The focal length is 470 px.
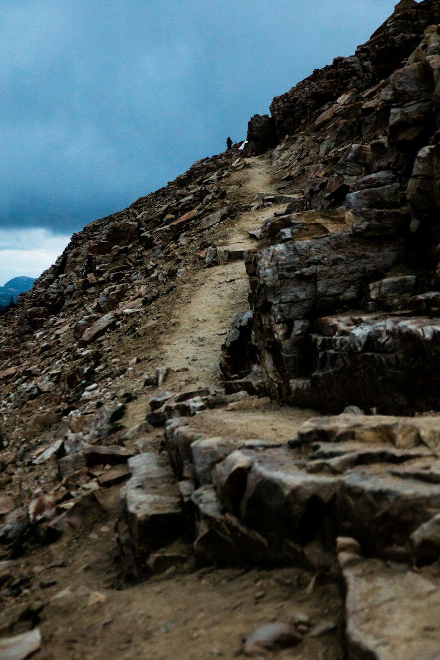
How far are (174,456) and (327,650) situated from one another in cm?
498

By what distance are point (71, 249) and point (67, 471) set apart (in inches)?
1591

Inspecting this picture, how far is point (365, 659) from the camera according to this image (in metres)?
3.30

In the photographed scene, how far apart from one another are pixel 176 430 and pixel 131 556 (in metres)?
2.26

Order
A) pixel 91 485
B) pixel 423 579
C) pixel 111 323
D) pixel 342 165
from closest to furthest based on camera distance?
pixel 423 579, pixel 91 485, pixel 342 165, pixel 111 323

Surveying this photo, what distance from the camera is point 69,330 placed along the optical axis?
2585cm

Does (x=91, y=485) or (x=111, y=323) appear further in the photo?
(x=111, y=323)

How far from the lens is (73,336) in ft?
79.0

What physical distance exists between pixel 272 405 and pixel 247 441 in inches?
148

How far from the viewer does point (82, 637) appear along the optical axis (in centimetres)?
505

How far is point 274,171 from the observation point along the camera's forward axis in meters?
36.5

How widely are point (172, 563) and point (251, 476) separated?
1.99m

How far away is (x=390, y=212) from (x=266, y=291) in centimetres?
339

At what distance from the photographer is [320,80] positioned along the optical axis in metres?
41.4

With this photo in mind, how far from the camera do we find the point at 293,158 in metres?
36.1

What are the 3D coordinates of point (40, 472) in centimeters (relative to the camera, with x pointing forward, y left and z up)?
(1196, 458, -362)

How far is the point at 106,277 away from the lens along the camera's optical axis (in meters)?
31.3

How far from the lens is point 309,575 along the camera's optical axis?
4908 millimetres

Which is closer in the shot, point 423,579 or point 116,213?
point 423,579

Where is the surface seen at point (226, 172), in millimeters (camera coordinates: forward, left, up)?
(39205, -545, 13105)

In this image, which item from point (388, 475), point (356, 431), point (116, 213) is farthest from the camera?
point (116, 213)

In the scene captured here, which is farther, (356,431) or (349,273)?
(349,273)

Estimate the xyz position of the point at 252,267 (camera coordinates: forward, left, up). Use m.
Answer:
(13.93, -0.97, 1.86)
